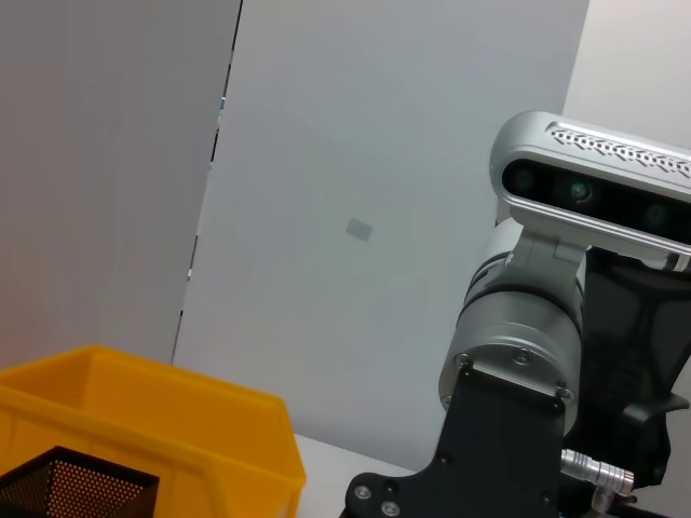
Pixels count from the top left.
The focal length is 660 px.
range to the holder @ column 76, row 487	40.2 cm.
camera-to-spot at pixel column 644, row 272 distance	213.3 cm.
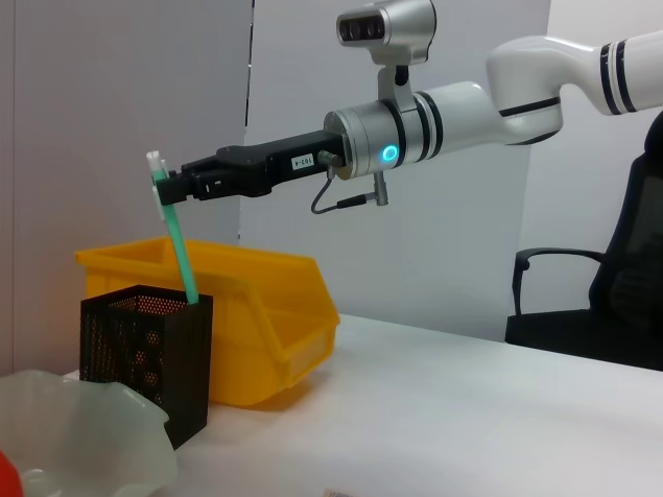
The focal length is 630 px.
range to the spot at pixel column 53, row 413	44.3 cm.
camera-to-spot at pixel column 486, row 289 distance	87.9 cm.
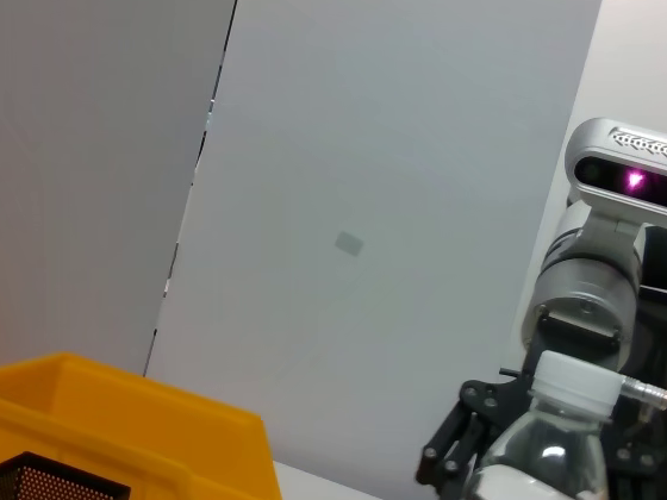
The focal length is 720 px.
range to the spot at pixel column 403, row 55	81.7 cm.
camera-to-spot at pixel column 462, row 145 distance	81.2 cm.
